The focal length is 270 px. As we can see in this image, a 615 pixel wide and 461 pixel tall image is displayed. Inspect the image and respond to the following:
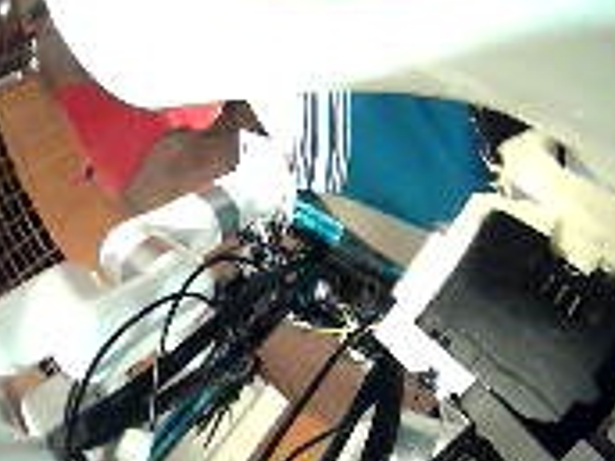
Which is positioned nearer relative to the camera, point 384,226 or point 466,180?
point 466,180

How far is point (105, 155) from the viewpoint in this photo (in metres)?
0.822

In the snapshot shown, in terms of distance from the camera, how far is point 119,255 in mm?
295

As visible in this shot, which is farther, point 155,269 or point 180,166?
point 180,166

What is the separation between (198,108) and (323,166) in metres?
0.788

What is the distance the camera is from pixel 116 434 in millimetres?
172

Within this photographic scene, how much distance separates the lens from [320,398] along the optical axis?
281.7cm

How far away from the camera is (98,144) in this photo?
81.6cm

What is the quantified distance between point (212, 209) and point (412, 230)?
0.287 metres

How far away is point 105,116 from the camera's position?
867 mm

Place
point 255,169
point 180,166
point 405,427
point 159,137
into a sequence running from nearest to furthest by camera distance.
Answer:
point 405,427, point 255,169, point 159,137, point 180,166

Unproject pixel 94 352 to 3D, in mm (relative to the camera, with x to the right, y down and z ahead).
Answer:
(-193, 97, 189)

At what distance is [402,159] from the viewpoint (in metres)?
0.301

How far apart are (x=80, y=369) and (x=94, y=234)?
3070 millimetres

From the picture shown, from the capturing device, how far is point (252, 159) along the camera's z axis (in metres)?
0.520

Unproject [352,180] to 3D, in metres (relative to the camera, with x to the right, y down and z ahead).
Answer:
(0.056, -0.065, 0.351)

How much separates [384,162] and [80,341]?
1.176 ft

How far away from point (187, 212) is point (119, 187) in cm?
63.7

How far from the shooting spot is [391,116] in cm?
28.3

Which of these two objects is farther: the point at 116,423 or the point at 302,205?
the point at 302,205

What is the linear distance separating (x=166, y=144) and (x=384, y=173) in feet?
6.944

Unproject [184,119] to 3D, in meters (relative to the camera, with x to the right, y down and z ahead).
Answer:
(-0.467, -0.441, 0.995)

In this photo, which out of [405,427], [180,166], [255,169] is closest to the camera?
[405,427]
